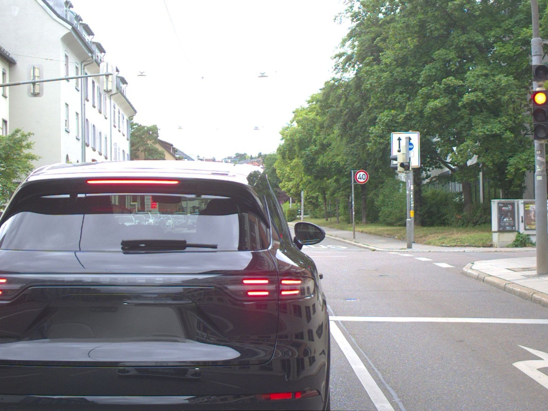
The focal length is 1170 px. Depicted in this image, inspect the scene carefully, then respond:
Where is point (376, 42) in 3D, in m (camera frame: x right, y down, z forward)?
(4.44, -7.01, 51.05)

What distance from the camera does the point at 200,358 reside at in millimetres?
5420

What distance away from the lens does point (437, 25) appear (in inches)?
1718

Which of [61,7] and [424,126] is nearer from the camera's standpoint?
[424,126]

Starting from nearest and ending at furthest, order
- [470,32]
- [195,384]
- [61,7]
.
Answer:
[195,384], [470,32], [61,7]

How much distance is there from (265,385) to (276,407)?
0.49ft

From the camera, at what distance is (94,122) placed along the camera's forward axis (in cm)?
7765

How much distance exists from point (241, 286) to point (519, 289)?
13.2 metres

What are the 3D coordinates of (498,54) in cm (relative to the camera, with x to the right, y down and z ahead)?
(808, -539, 4231)

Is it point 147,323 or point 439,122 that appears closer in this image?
point 147,323

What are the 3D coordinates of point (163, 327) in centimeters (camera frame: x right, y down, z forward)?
(-51, 56, 539)

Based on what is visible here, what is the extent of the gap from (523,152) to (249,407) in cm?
3710

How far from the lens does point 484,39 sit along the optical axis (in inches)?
1635

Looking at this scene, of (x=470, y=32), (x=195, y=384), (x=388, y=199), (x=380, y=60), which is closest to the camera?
(x=195, y=384)

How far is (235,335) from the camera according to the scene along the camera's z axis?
529 centimetres

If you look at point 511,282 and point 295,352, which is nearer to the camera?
point 295,352

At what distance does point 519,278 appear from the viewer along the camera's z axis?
19.4m

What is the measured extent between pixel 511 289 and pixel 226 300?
13786mm

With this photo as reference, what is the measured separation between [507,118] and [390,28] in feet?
43.8

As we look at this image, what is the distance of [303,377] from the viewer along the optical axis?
537 centimetres

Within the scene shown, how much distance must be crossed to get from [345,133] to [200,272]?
2267 inches

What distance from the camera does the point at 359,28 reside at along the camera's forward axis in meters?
53.7

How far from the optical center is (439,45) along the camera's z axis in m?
45.5
